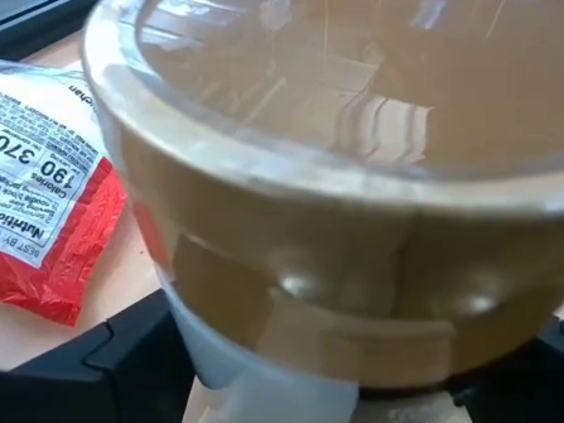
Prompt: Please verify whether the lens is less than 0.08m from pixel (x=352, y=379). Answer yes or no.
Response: Yes.

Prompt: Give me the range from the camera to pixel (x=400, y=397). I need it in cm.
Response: I'd say 6.4cm.

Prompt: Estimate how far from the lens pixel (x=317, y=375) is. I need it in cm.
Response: About 6.1cm from the camera.

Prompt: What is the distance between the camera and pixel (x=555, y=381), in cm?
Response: I'd estimate 6.2cm.

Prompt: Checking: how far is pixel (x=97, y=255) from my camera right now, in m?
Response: It's about 0.146m away.

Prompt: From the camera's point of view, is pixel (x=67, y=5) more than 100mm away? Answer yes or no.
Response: Yes.

